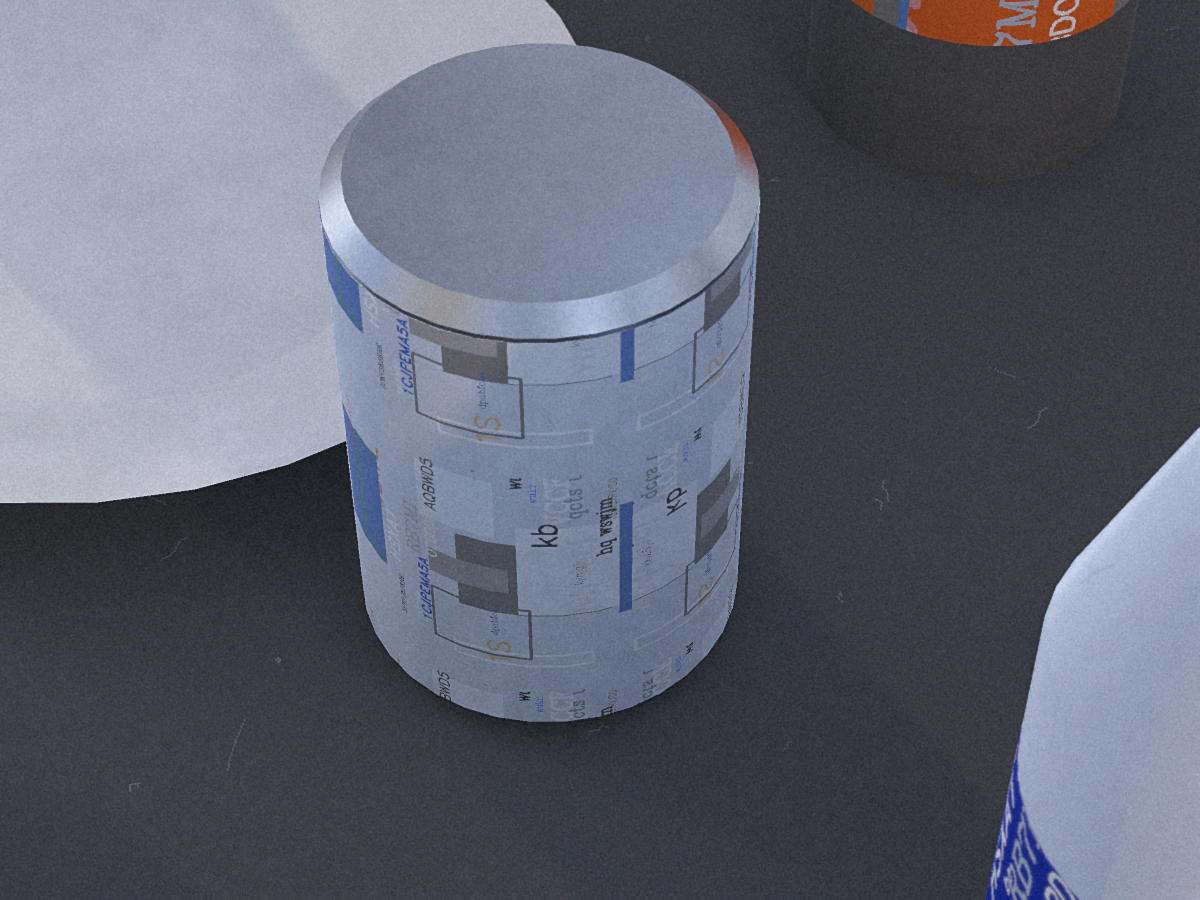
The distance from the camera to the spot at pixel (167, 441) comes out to 498 mm.
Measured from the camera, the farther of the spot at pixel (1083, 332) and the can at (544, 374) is the spot at pixel (1083, 332).
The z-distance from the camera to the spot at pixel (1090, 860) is 298 mm.
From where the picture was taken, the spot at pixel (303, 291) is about 541 mm away.
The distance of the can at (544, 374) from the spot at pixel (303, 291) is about 162 mm.
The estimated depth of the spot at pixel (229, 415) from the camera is 507 mm.
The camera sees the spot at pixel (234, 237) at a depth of 553 mm.
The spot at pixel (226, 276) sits 544 mm from the camera.
